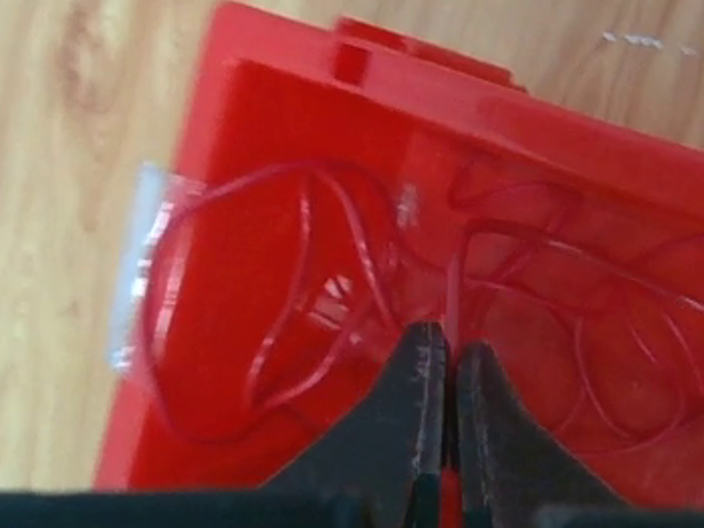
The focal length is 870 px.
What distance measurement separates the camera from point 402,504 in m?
0.077

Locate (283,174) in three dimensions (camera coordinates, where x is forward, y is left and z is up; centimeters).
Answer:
(19.2, 1.4, 2.0)

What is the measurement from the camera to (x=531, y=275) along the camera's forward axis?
221 millimetres

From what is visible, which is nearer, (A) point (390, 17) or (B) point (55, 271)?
(A) point (390, 17)

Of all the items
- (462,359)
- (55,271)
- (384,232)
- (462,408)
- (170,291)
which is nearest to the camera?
(462,408)

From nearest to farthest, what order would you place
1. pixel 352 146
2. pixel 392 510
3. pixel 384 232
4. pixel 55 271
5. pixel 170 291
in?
pixel 392 510 → pixel 170 291 → pixel 352 146 → pixel 384 232 → pixel 55 271

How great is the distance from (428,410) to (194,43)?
200 mm

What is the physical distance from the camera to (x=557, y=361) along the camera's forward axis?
0.218m

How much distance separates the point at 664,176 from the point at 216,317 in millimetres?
105

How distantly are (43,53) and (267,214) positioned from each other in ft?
0.525

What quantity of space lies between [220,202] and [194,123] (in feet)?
0.054

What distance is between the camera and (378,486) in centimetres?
8.3

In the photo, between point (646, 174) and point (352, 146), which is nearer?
point (646, 174)

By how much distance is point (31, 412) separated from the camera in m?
0.334

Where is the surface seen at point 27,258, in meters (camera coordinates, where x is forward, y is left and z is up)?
(0.327, 0.115, 0.002)

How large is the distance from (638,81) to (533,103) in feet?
0.254

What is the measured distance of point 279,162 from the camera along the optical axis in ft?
0.621

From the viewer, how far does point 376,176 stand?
223mm

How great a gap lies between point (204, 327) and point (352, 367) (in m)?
0.058

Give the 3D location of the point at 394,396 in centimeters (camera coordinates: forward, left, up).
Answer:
(11.1, -0.6, -1.7)

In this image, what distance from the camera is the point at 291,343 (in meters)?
0.221

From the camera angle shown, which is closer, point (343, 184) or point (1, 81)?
point (343, 184)

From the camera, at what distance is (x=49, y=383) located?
0.327 m
